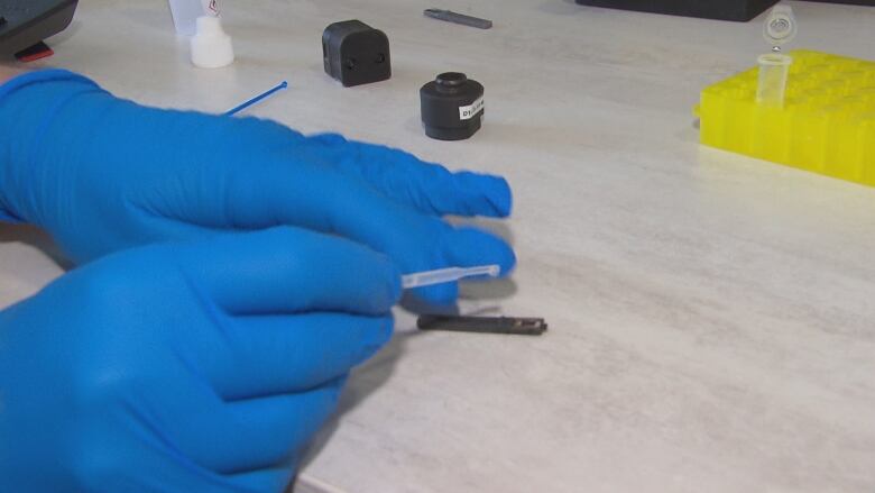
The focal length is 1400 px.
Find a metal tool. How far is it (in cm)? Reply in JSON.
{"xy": [484, 325], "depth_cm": 54.6}
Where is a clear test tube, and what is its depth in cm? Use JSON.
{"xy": [773, 79], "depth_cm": 64.7}
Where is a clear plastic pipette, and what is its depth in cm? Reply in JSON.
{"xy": [447, 275], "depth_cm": 54.6}
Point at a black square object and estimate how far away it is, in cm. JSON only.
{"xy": [356, 53], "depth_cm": 75.1}
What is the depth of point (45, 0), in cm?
82.0
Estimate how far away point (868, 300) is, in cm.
54.8
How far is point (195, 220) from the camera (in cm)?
55.8
